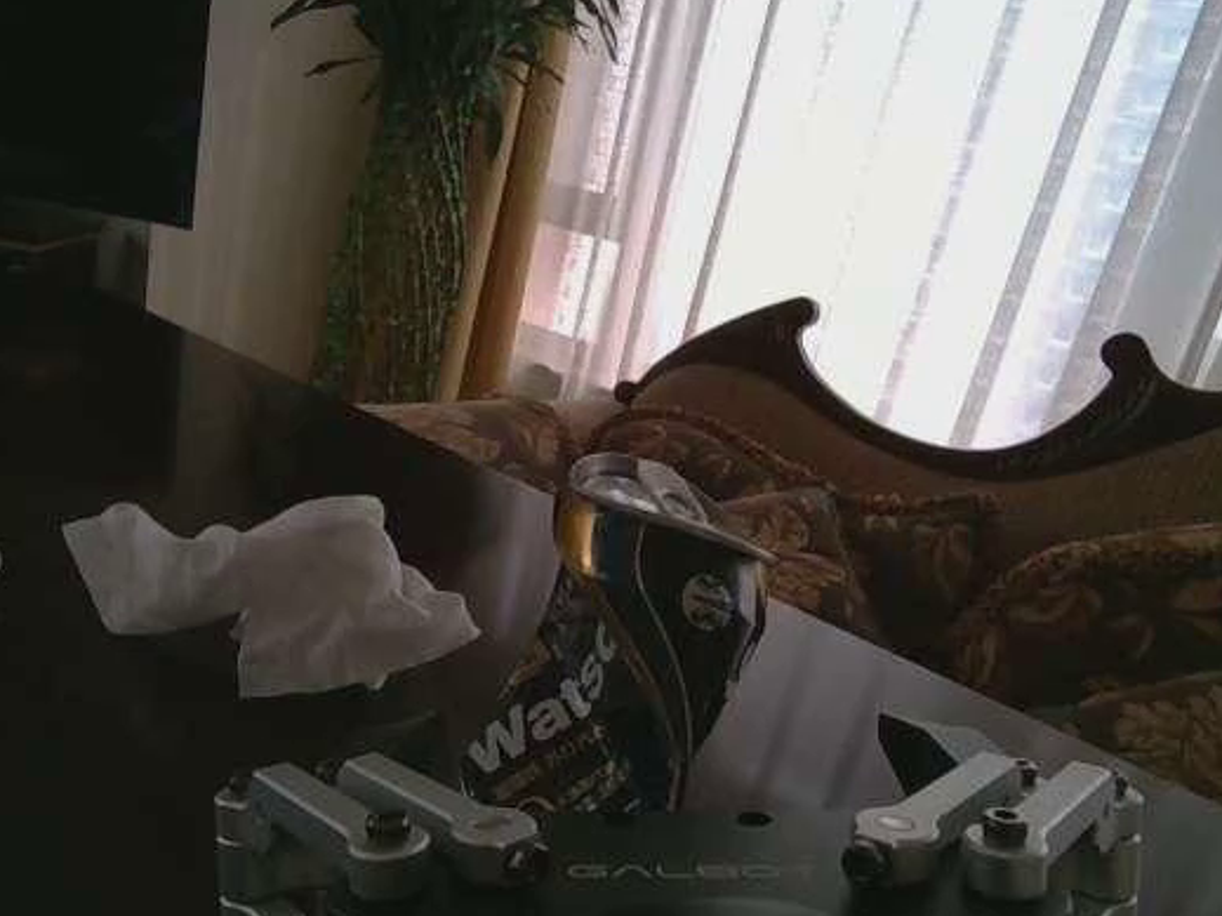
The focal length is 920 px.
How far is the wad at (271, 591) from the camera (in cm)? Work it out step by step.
True size ≈ 5.3 cm
Endpoints: (269, 520), (276, 696)
Apparent size = √((276 - 269)² + (696 - 520)²) = 176 px
Depth = focal length · true size / apparent size = 920 · 5.3 / 176 = 27.7 cm
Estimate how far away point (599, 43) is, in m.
2.451
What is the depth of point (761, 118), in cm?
223.0
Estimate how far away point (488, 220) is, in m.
2.543
